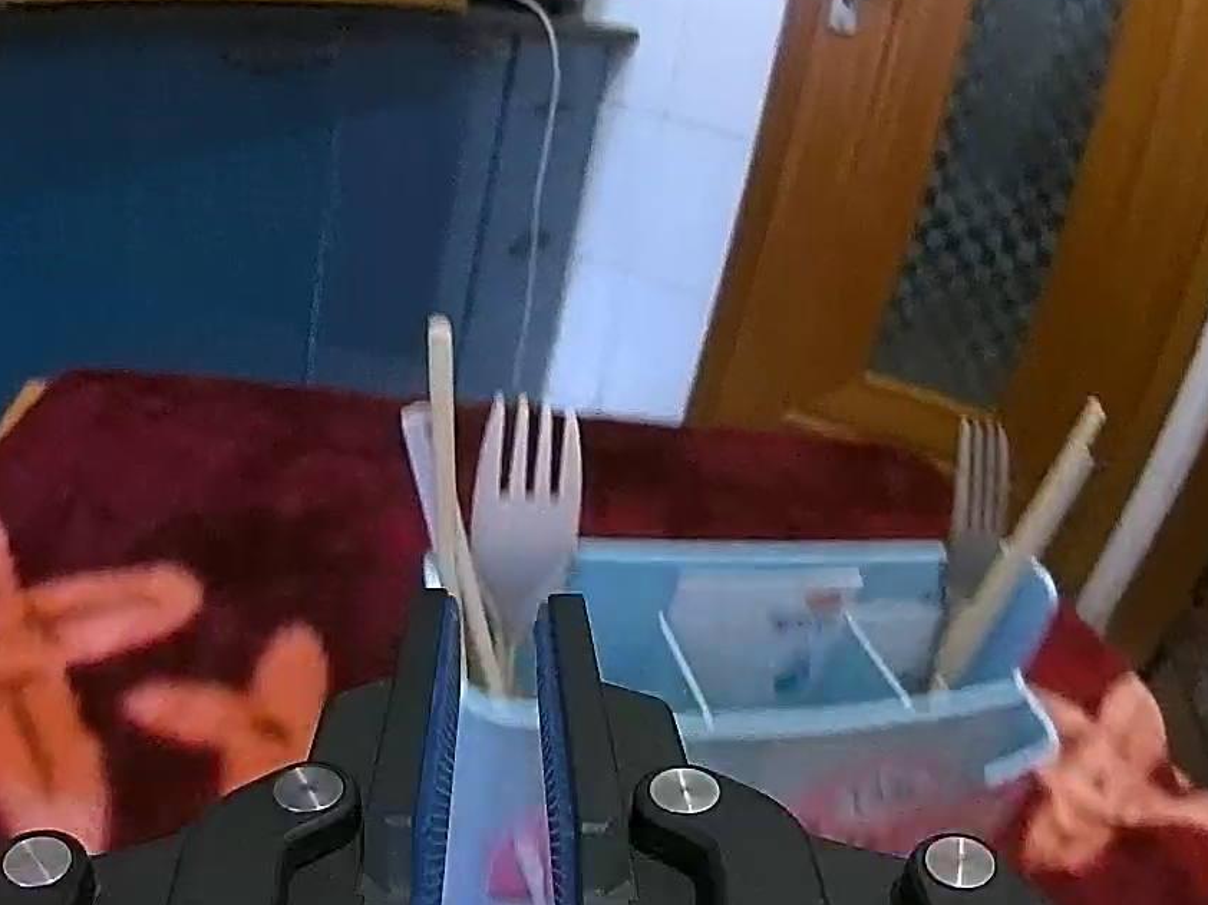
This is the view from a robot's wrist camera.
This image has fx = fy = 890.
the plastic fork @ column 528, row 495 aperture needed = 1 inch.
